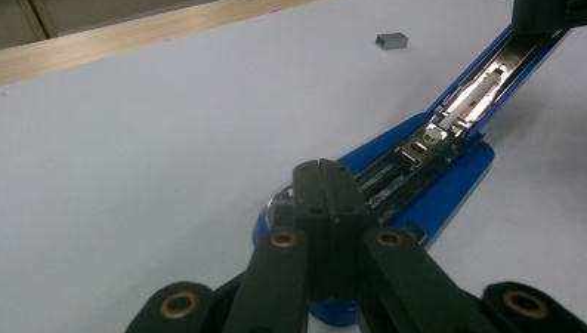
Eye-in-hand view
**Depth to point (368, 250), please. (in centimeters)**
About 6.8 centimeters.

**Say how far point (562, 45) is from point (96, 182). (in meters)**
0.396 meters or so.

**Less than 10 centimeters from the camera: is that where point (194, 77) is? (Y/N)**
N

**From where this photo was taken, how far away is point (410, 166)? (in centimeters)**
The depth is 13.6 centimeters.

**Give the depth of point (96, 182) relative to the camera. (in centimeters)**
Close to 14.8 centimeters.

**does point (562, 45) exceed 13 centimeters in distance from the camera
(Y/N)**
Y

